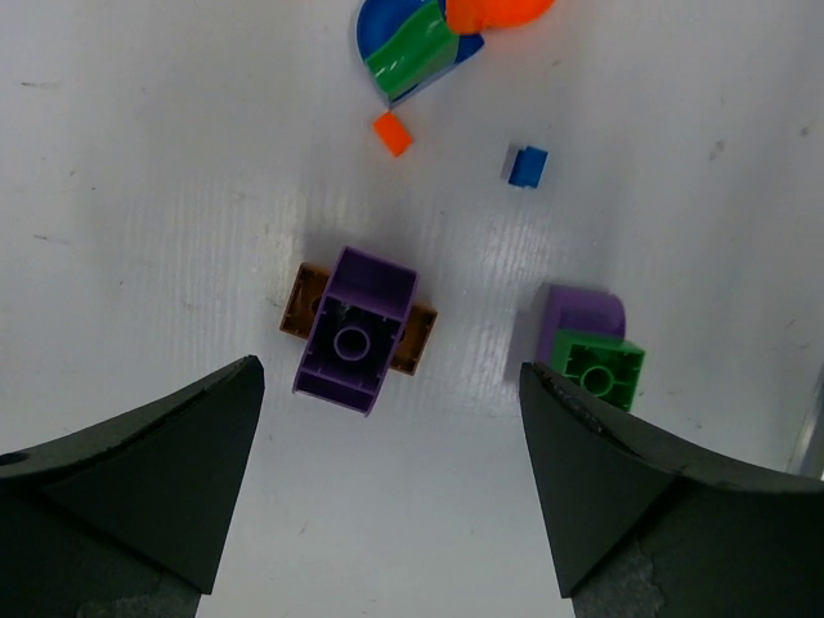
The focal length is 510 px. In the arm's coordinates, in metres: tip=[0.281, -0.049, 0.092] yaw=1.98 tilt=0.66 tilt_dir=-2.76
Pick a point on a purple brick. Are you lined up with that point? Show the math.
Purple brick: pixel (365, 308)
Where the gripper would land, going straight down: (392, 338)
Gap right in the image ≈ -0.010 m
Gap up in the image ≈ 0.011 m
Image right, in the arm's axes = (cos(yaw), sin(yaw)) = (cos(1.98), sin(1.98)) = (-0.398, 0.917)
Image up, in the arm's axes = (-sin(yaw), cos(yaw)) = (-0.917, -0.398)
Move = gap right × image right + gap up × image up = -0.010 × (-0.398, 0.917) + 0.011 × (-0.917, -0.398) = (-0.006, -0.014) m
New position = tip + move = (0.281, -0.049) + (-0.006, -0.014) = (0.275, -0.063) m
Distance to move = √((-0.006)² + (-0.014)²) = 0.015 m
Lined up (within 0.02 m)? 0.015 < 0.02, so yes
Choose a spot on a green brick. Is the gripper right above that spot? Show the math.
Green brick: pixel (601, 363)
Where the gripper would land, going straight down: (392, 338)
Gap right in the image ≈ 0.084 m
Gap up in the image ≈ -0.015 m
Image right, in the arm's axes = (cos(yaw), sin(yaw)) = (cos(1.98), sin(1.98)) = (-0.398, 0.917)
Image up, in the arm's axes = (-sin(yaw), cos(yaw)) = (-0.917, -0.398)
Move = gap right × image right + gap up × image up = 0.084 × (-0.398, 0.917) + (-0.015) × (-0.917, -0.398) = (-0.020, 0.083) m
New position = tip + move = (0.281, -0.049) + (-0.020, 0.083) = (0.261, 0.034) m
Distance to move = √((-0.020)² + 0.083²) = 0.085 m
Lined up (within 0.02 m)? 0.085 ≥ 0.02, so no
